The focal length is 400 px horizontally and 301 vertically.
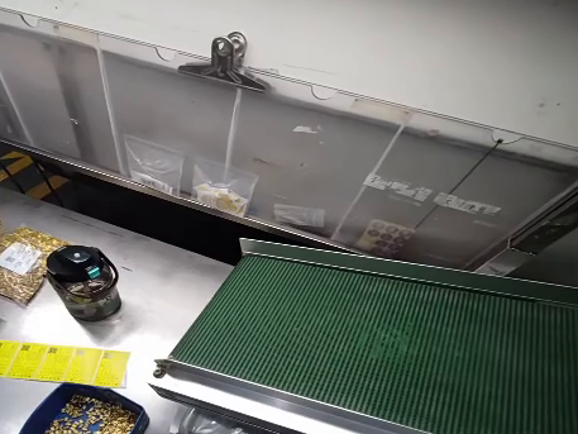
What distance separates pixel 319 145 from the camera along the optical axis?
625mm

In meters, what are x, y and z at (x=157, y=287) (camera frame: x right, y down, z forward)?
(-0.283, 0.194, 0.820)

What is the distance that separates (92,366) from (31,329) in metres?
0.735

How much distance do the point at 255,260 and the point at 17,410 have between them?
1.776 ft

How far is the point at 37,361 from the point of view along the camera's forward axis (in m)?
0.608

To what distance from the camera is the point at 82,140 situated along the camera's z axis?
77.0cm

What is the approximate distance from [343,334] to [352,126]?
1.191 feet

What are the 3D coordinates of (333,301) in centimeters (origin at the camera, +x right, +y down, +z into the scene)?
(6.8, 17.0, 61.6)

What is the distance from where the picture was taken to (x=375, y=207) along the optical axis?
0.688 m

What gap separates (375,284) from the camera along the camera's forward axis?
652 mm

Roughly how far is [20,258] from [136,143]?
39.9 cm

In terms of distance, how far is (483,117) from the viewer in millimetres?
551

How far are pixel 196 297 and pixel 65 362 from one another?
0.312m

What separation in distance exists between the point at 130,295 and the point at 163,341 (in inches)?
6.22

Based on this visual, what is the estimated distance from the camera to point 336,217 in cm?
71.9

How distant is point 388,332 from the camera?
0.560 metres

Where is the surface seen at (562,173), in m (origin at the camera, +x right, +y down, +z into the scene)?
(0.312, -0.054, 0.572)

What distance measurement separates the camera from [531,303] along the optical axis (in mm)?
623
